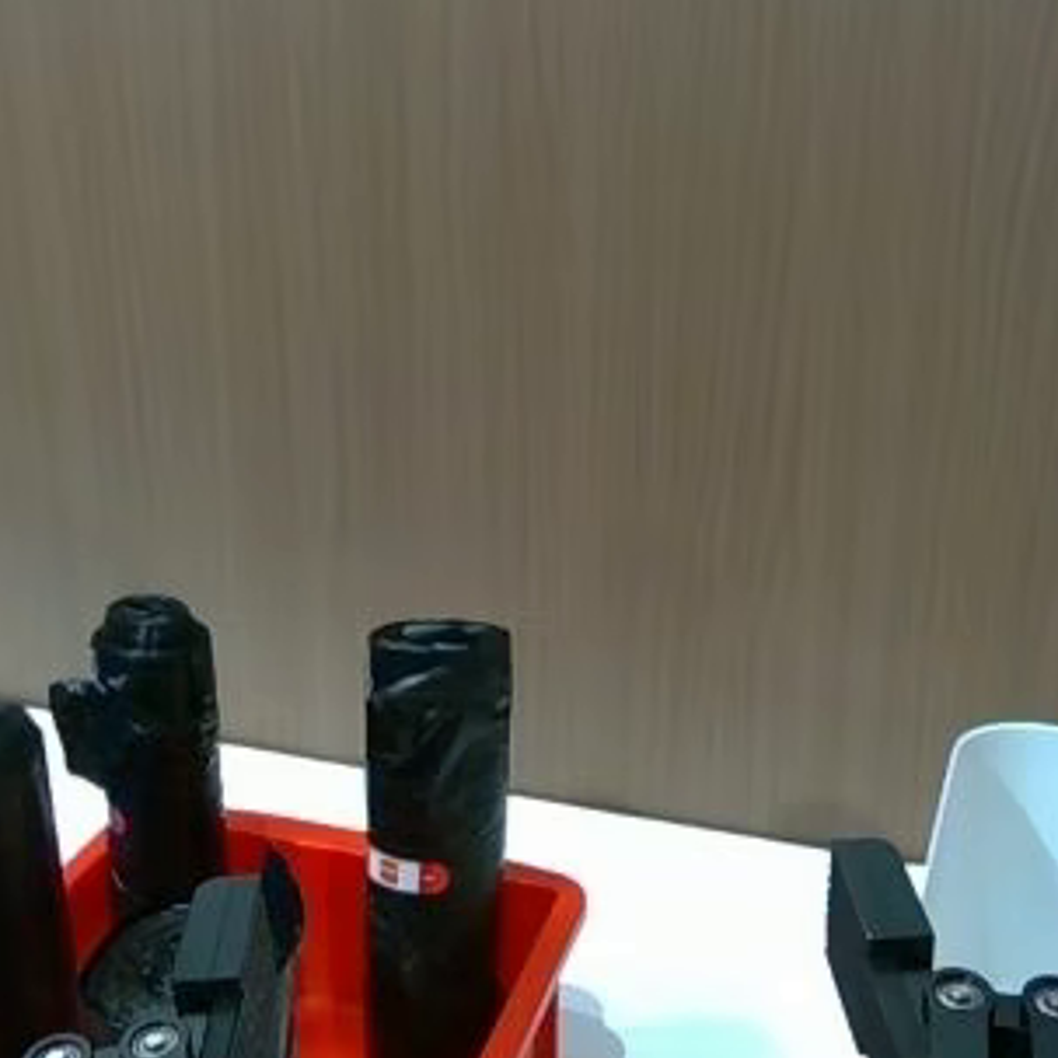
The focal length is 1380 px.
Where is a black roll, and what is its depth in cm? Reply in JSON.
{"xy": [434, 668], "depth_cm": 42.2}
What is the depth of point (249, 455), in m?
0.65
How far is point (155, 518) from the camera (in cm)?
67.8
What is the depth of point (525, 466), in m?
0.61
